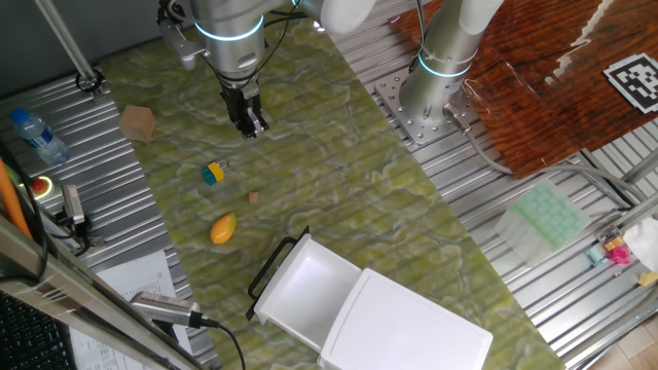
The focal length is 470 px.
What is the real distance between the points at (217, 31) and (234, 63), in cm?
6.7
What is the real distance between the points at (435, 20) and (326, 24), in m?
0.442
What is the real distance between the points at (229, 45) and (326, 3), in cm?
16.1
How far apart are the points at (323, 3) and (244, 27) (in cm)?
12.3
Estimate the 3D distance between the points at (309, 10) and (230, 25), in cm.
11.1
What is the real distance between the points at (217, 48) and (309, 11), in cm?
15.2
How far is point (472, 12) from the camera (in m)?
0.904
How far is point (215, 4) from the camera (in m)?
0.620
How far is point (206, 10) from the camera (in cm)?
63.3
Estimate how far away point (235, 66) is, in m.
0.728
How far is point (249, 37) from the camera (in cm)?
69.4
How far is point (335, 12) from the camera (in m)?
0.619
